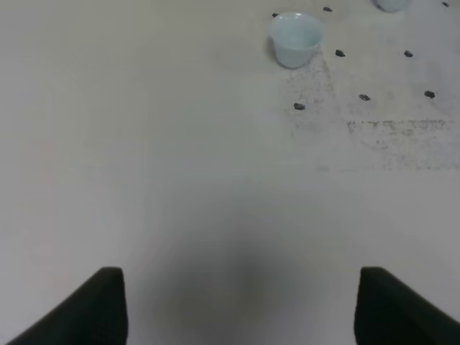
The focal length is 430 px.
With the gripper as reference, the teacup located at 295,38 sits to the right.
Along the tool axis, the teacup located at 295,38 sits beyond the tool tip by 39cm.
